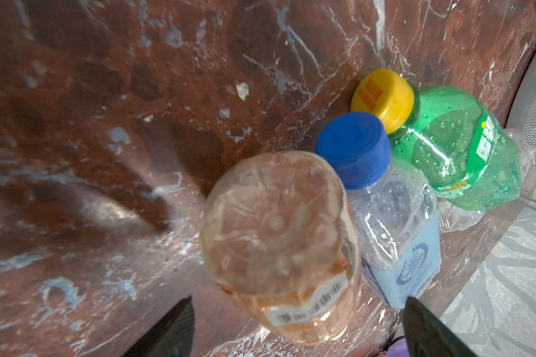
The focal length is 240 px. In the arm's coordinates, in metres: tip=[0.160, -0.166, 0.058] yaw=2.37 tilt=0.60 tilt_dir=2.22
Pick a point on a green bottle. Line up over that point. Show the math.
Green bottle: pixel (447, 135)
Going straight down, the gripper lands at: (294, 312)
Offset right in the image ~ 0.109 m
Offset up in the image ~ 0.038 m
Image right, in the arm's axes = (cos(yaw), sin(yaw)) = (cos(2.37), sin(2.37)) = (-0.717, 0.697)
Image up, in the arm's axes = (-sin(yaw), cos(yaw)) = (-0.697, -0.717)
Move = offset right * image right + offset up * image up = 0.109 * (-0.717, 0.697) + 0.038 * (-0.697, -0.717) = (-0.105, 0.049) m
New position = tip + move = (0.160, -0.166) + (-0.105, 0.049) = (0.055, -0.117) m
Distance to move = sqrt((-0.105)**2 + 0.049**2) = 0.116 m
Lined up to begin with (within 0.02 m)? 0.116 >= 0.02, so no
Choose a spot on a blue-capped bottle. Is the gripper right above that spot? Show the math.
Blue-capped bottle: pixel (392, 199)
Going straight down, the gripper lands at: (294, 312)
Offset right in the image ~ 0.061 m
Offset up in the image ~ 0.020 m
Image right, in the arm's axes = (cos(yaw), sin(yaw)) = (cos(2.37), sin(2.37)) = (-0.717, 0.697)
Image up, in the arm's axes = (-sin(yaw), cos(yaw)) = (-0.697, -0.717)
Move = offset right * image right + offset up * image up = 0.061 * (-0.717, 0.697) + 0.020 * (-0.697, -0.717) = (-0.058, 0.028) m
New position = tip + move = (0.160, -0.166) + (-0.058, 0.028) = (0.102, -0.138) m
Distance to move = sqrt((-0.058)**2 + 0.028**2) = 0.064 m
Lined up (within 0.02 m)? 0.064 >= 0.02, so no
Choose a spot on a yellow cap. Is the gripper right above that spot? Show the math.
Yellow cap: pixel (382, 97)
Going straight down, the gripper lands at: (294, 312)
Offset right in the image ~ 0.072 m
Offset up in the image ~ 0.059 m
Image right, in the arm's axes = (cos(yaw), sin(yaw)) = (cos(2.37), sin(2.37)) = (-0.717, 0.697)
Image up, in the arm's axes = (-sin(yaw), cos(yaw)) = (-0.697, -0.717)
Move = offset right * image right + offset up * image up = 0.072 * (-0.717, 0.697) + 0.059 * (-0.697, -0.717) = (-0.093, 0.008) m
New position = tip + move = (0.160, -0.166) + (-0.093, 0.008) = (0.067, -0.158) m
Distance to move = sqrt((-0.093)**2 + 0.008**2) = 0.093 m
Lined up (within 0.02 m)? 0.093 >= 0.02, so no
